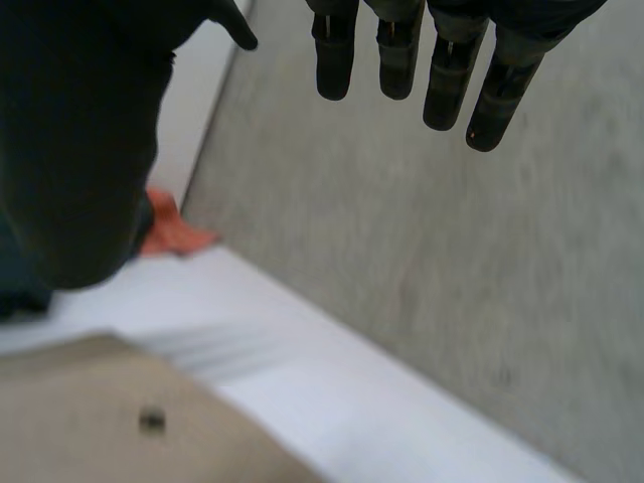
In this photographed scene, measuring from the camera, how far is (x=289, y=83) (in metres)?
0.82

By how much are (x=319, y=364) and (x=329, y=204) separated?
31.6 cm

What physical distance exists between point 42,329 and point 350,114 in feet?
1.91

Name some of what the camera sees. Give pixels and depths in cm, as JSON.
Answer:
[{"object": "orange cloth", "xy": [170, 232], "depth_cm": 79.9}]

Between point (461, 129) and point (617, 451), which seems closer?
point (617, 451)

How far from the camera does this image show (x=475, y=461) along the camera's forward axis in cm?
47.0

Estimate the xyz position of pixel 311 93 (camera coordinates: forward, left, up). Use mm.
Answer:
(792, 14, 291)

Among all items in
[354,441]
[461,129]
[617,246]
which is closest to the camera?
[354,441]

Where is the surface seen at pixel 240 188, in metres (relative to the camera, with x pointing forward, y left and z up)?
(0.882, 0.172, 0.110)

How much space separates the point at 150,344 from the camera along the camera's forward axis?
17.26 inches

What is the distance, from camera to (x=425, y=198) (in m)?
0.66

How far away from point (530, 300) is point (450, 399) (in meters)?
0.20

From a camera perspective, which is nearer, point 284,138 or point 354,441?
point 354,441

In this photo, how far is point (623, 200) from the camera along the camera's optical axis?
510 mm

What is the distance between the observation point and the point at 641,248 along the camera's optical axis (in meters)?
0.50

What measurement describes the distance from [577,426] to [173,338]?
1.759 feet

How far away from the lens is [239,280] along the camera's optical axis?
0.75 meters

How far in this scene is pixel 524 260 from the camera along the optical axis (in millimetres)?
569
